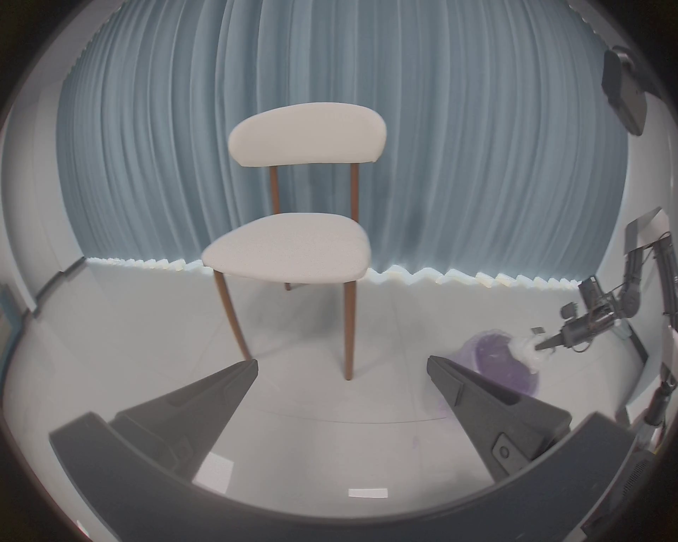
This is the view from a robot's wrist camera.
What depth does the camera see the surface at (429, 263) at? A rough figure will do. Depth: 104 cm.
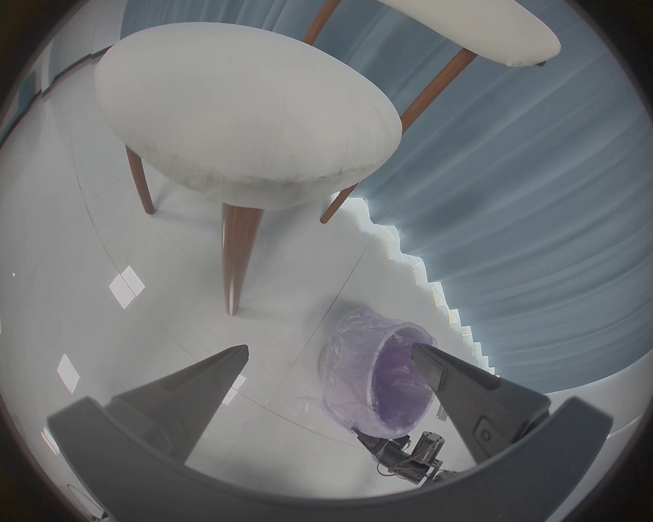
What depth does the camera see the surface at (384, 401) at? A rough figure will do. Depth: 34 cm.
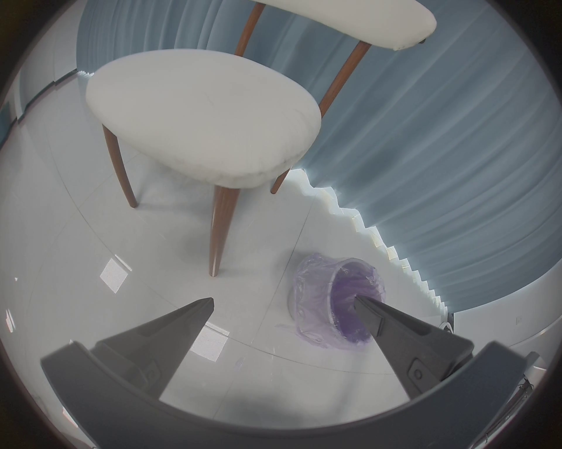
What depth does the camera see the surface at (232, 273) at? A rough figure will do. Depth: 47 cm.
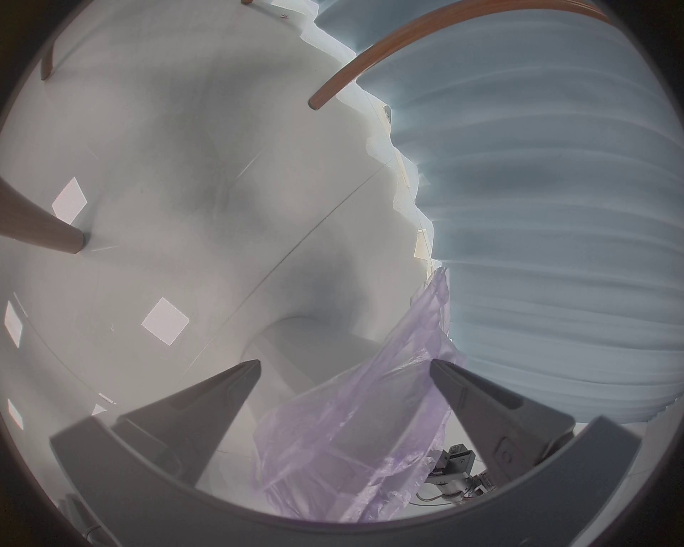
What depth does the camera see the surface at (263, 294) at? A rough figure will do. Depth: 26 cm.
